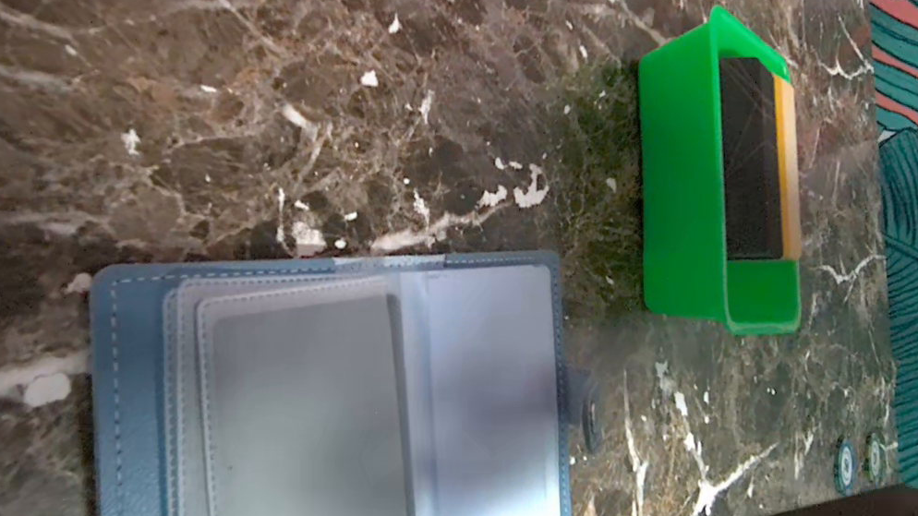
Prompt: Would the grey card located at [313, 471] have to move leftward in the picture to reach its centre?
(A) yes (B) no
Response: B

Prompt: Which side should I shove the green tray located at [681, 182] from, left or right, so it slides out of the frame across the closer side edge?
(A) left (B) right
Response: A

